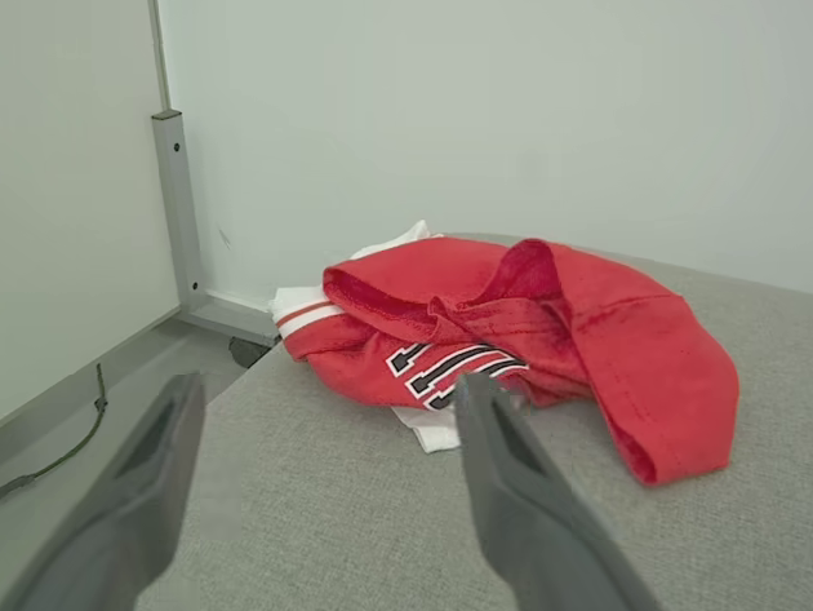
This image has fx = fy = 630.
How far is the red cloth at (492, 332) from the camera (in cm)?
31.9
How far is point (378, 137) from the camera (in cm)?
77.7
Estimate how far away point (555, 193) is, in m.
0.70
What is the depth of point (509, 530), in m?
0.08
